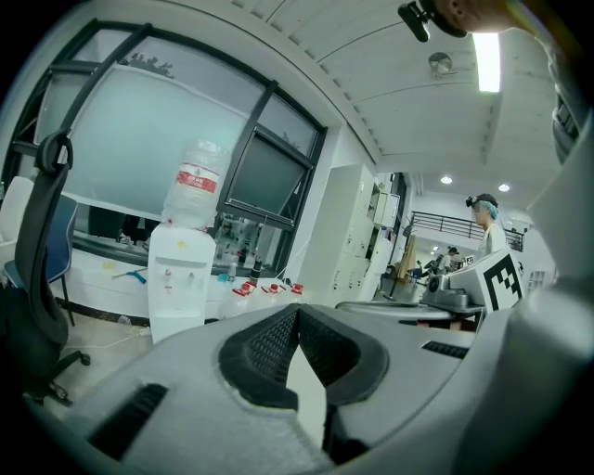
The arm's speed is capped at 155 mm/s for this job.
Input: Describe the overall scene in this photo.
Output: This is a wide fisheye view of a bright indoor room with white walls and large dark-framed windows. A white water cooler stands near the windows, with a dark chair to the left and tall pale cabinets to the right of it. Part of a grey gripper fills the foreground, and someone wearing headgear is visible on the right.
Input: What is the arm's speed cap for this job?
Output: The arm's speed is capped at 155 mm/s.
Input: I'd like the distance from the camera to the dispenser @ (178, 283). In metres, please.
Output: Roughly 0.55 meters from the viewpoint.
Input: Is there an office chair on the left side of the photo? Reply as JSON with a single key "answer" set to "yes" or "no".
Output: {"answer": "yes"}
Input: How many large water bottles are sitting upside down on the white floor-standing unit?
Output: There is one large water bottle on it.
